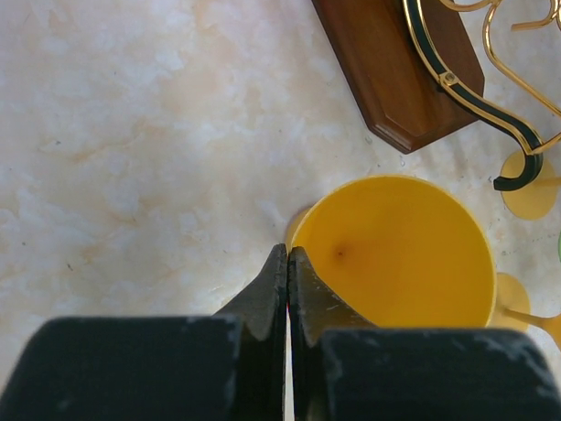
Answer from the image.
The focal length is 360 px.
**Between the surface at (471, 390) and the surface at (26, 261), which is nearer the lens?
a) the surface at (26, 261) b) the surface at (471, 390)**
b

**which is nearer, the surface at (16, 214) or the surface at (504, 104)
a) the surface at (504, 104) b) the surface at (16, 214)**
b

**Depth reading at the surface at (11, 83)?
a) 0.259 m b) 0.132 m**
a

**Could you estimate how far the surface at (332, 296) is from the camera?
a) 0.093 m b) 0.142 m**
a

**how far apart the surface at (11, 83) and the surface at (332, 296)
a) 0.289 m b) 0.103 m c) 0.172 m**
a

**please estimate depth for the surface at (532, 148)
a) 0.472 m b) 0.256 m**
b

